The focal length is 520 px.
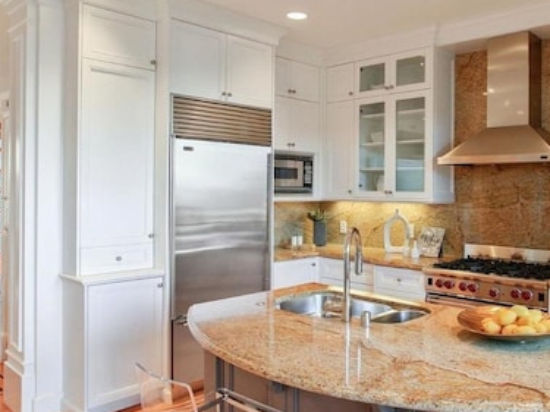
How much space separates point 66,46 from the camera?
11.6 feet

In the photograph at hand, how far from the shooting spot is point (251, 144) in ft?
13.3

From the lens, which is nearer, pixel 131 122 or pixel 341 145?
pixel 131 122

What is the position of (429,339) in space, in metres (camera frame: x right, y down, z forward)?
(0.59, 0.51, 1.93)

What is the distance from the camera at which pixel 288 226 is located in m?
5.13

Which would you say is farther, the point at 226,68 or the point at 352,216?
the point at 352,216

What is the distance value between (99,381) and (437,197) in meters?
2.71

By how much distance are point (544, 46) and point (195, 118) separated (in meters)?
2.62

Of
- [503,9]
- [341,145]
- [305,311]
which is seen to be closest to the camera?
[305,311]

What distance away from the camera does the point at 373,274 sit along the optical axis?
4.12 meters

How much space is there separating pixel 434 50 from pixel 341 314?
243 centimetres

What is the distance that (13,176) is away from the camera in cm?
392

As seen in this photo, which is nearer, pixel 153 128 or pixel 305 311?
pixel 305 311

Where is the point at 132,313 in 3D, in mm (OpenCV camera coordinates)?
(-901, 690, 3565)

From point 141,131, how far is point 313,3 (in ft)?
4.80

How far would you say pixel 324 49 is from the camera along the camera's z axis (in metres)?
4.76

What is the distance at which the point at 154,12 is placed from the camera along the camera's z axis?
11.9ft

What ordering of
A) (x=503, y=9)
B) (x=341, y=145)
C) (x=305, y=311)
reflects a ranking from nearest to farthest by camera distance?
1. (x=305, y=311)
2. (x=503, y=9)
3. (x=341, y=145)

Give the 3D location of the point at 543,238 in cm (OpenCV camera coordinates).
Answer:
(199, 24, 363)

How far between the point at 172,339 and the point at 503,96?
9.57 feet

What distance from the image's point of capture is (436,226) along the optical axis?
4336mm

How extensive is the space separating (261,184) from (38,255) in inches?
61.5

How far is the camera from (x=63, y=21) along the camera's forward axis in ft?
11.7
